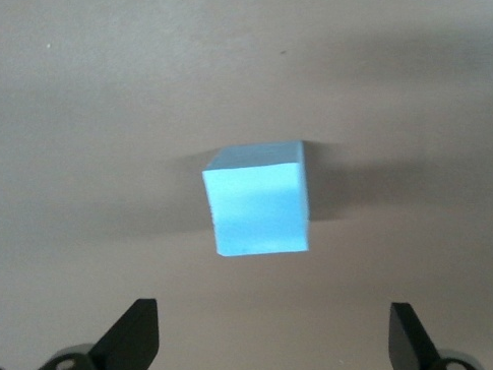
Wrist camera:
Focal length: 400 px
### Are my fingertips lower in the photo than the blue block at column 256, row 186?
yes

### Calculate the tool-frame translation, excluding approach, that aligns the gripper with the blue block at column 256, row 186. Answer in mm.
left: 16 mm, up: 49 mm

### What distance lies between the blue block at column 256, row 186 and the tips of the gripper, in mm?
98 mm

